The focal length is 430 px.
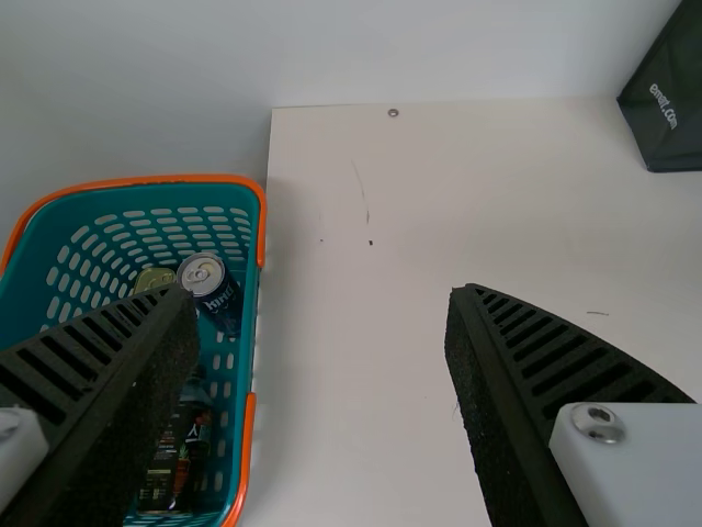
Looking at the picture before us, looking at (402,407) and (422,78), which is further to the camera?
(422,78)

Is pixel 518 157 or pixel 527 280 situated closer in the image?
pixel 527 280

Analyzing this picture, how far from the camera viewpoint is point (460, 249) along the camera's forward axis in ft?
1.62

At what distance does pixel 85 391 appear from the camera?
3.05 inches

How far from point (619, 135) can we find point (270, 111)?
473mm

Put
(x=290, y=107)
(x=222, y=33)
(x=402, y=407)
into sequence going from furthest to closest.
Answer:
(x=290, y=107) → (x=222, y=33) → (x=402, y=407)

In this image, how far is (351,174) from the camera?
54.7cm

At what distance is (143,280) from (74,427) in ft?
1.88

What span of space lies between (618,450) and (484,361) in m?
0.03

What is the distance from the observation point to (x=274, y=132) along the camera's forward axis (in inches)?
22.86

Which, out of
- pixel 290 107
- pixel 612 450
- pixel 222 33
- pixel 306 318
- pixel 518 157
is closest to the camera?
pixel 612 450

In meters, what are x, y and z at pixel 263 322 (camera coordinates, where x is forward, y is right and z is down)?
(0.463, -0.094, 0.070)

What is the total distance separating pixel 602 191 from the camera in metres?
0.52

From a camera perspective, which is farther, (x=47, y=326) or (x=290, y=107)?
(x=290, y=107)

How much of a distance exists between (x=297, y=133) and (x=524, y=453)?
0.56 meters

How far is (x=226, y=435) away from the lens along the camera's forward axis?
541 mm

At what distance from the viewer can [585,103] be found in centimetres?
58.8

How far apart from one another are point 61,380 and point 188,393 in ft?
1.54

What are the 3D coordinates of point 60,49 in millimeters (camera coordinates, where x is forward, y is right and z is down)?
(507, -347, -248)

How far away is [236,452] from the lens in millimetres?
347

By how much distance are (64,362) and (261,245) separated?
0.35 meters

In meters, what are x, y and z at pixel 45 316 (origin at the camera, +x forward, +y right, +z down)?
(0.467, -0.337, 0.066)

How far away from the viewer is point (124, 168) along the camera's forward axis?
694 millimetres
